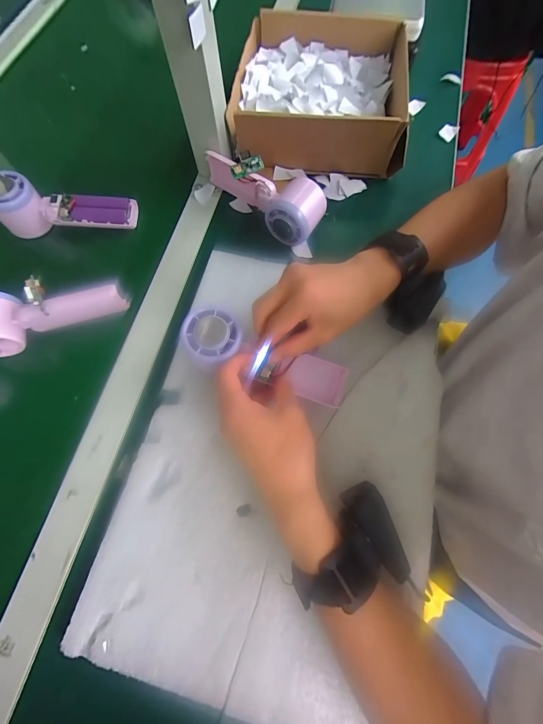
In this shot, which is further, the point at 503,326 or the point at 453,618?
the point at 453,618

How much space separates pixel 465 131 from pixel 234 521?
1.702m

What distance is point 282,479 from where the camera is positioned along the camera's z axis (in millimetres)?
222

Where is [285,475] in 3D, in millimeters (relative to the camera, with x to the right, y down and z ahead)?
(10, 83, 221)

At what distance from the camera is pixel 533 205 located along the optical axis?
0.288 meters

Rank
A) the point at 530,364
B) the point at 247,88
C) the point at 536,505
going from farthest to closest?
the point at 247,88
the point at 530,364
the point at 536,505

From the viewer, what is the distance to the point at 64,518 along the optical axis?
0.286 m

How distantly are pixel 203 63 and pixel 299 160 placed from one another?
14.8 cm

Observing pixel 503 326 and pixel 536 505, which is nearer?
pixel 536 505

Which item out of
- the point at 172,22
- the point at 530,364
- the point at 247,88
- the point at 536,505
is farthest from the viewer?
the point at 247,88

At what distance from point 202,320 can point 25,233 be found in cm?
29.6

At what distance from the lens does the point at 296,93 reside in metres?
0.388

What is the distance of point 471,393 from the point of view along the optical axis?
282 millimetres

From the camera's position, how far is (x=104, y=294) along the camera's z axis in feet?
1.049

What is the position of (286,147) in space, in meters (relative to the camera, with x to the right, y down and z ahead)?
(0.020, -0.272, 0.382)

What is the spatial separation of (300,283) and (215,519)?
0.223 m

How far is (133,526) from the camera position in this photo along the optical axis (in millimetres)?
273

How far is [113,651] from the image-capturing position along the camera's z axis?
24.2 cm

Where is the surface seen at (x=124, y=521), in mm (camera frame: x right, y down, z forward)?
(-134, 146, 275)

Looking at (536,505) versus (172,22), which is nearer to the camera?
(536,505)

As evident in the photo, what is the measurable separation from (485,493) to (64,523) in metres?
0.374

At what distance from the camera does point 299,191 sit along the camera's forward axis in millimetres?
354

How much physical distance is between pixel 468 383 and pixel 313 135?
0.333 meters
